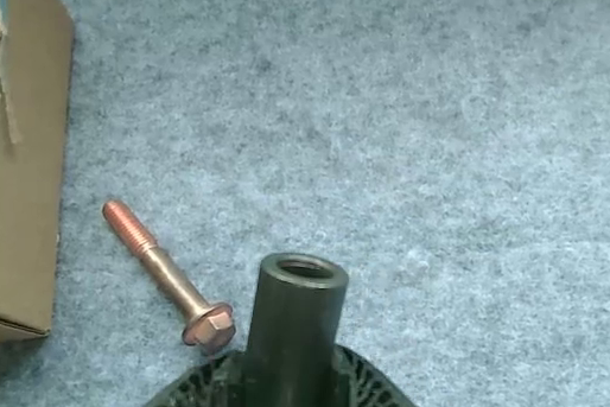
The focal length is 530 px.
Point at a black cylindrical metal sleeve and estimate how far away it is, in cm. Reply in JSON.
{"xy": [302, 288], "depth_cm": 10.5}
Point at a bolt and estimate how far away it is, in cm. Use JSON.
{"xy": [209, 328], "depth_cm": 18.6}
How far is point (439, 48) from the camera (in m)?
0.23
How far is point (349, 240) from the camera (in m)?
0.21
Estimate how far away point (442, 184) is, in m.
0.21
